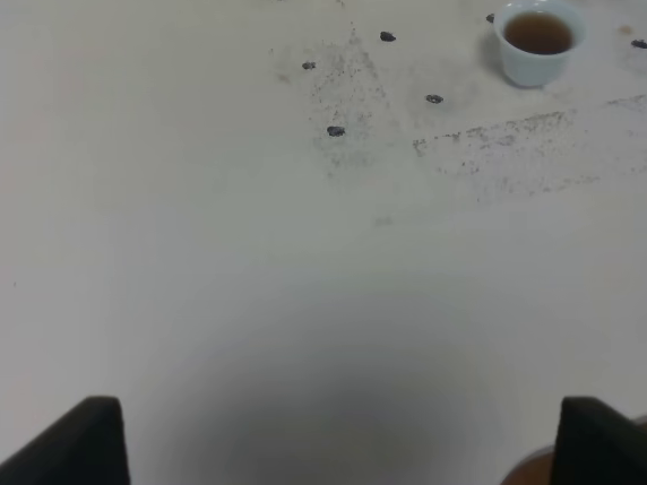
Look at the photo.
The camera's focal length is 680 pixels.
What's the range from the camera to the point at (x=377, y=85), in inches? approximately 17.9 inches
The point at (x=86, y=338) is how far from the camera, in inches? approximately 14.0 inches
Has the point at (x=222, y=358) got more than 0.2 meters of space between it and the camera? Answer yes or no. yes
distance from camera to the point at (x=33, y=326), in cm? approximately 36.1 centimeters
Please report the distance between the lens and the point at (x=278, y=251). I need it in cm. approximately 38.5 centimeters
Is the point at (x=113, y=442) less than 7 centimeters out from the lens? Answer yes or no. no
